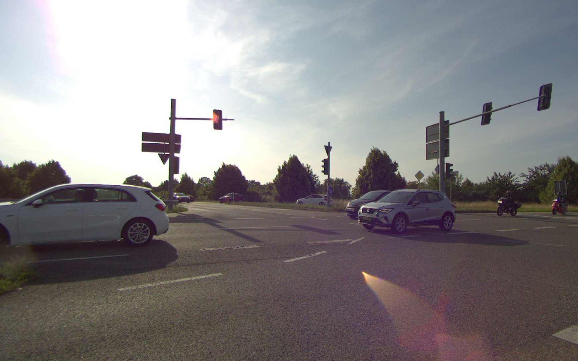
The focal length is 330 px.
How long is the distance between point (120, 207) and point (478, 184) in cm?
7200

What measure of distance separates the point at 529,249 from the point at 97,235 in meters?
10.7

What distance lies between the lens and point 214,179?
201 feet

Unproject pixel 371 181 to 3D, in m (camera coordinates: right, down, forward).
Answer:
(10.56, 0.15, 41.47)

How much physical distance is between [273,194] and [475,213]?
1352 inches

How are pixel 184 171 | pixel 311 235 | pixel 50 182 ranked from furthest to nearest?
pixel 184 171 > pixel 50 182 > pixel 311 235

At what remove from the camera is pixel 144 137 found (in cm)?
2190

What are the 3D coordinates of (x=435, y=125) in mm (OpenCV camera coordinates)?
(11541, -4162, 25717)

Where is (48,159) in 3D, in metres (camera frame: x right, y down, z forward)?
(-37.98, -3.17, 51.27)

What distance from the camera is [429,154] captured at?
26.2 m

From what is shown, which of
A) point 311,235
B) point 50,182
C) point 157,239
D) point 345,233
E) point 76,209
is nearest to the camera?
point 76,209

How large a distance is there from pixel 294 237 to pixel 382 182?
1347 inches

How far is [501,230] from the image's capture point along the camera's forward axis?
12.3 metres

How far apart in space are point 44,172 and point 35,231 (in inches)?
2109

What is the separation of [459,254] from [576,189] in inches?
2158

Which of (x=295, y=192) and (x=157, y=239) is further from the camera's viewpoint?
(x=295, y=192)

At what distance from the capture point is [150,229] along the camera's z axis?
7.77 m

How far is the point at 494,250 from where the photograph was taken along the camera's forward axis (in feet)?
26.6

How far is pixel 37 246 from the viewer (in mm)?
6642

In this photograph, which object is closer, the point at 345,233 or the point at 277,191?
the point at 345,233

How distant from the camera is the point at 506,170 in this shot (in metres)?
65.1

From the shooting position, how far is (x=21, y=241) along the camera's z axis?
660 centimetres
